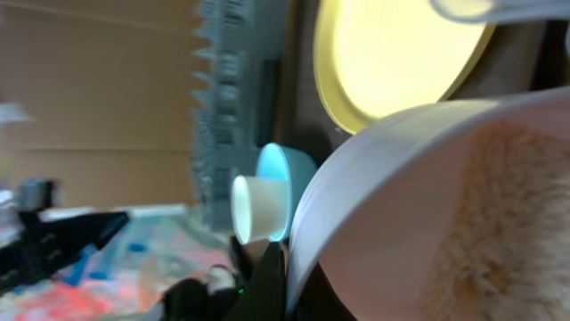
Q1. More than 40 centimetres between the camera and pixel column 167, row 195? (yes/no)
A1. yes

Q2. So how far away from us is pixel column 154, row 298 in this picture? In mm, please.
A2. 1102 millimetres

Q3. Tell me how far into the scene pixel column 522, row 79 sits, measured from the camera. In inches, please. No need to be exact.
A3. 6 inches

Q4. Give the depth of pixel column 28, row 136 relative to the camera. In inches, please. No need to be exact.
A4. 32 inches

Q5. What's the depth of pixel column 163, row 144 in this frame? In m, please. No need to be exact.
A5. 0.95 metres

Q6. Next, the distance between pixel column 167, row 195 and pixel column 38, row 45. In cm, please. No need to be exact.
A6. 55 centimetres

